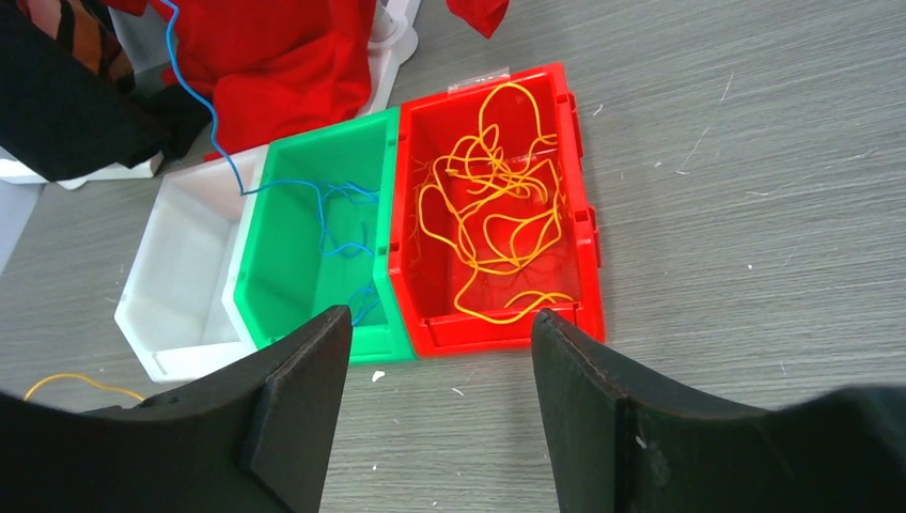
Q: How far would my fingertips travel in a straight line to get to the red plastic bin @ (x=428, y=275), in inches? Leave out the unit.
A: 6.5
